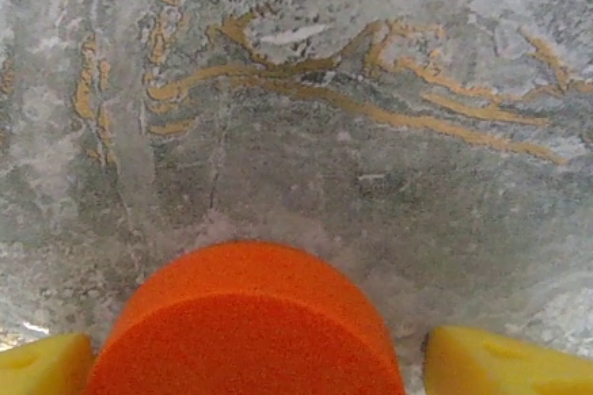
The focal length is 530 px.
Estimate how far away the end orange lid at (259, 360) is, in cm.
7.6
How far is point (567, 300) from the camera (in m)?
0.09
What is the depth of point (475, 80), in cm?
8.3
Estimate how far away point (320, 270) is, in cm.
8.5
